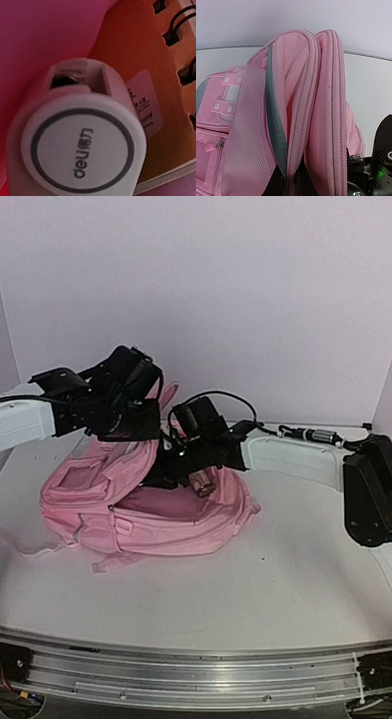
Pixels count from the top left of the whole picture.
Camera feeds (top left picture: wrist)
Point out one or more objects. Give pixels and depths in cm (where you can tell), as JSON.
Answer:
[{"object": "white stapler", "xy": [76, 158], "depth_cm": 6.2}, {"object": "orange spiral notebook", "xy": [177, 90]}]

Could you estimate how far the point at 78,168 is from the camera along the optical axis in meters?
0.063

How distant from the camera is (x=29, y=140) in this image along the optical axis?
5.9 cm

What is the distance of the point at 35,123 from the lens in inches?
2.28

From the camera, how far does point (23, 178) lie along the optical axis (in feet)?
0.218

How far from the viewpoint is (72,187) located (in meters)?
0.065

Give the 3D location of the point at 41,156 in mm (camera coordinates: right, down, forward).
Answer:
(-12, 13, 61)

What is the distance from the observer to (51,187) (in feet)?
0.211

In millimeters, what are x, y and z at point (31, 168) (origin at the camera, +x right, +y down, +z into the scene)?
(-14, 16, 62)

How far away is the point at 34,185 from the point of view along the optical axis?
67 mm

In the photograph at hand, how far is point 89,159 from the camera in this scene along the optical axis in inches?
2.46
